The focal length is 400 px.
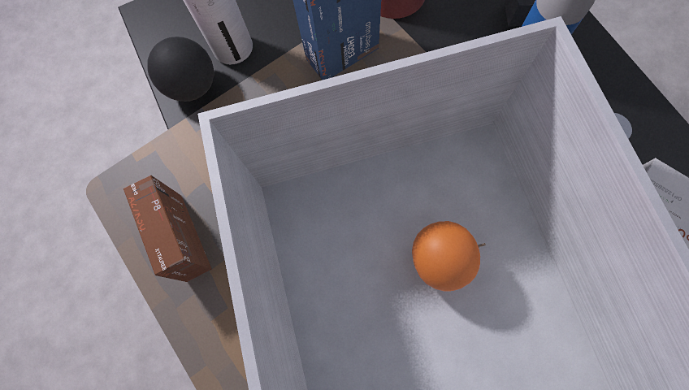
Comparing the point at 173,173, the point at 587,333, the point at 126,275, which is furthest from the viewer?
the point at 126,275

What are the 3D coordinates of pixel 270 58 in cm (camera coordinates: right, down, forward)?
(-9.8, -18.1, 52.7)

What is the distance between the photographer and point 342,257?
439 mm

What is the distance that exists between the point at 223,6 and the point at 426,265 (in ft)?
1.146

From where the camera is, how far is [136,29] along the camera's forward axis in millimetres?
551

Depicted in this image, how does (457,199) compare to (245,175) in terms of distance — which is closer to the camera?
(245,175)

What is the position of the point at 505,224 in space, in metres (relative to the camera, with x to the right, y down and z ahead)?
(0.178, 0.033, 0.442)

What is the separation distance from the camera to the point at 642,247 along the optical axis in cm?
29.3

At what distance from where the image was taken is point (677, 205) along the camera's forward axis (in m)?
0.416

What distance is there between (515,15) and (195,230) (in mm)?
473

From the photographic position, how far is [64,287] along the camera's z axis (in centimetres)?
120.1

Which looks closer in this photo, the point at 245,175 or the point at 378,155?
the point at 245,175

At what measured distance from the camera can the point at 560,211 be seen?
387 mm

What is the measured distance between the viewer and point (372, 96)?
0.343 metres

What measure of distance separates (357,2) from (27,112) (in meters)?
1.482

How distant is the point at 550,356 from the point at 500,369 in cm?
5.3

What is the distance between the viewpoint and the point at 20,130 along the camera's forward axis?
1370mm
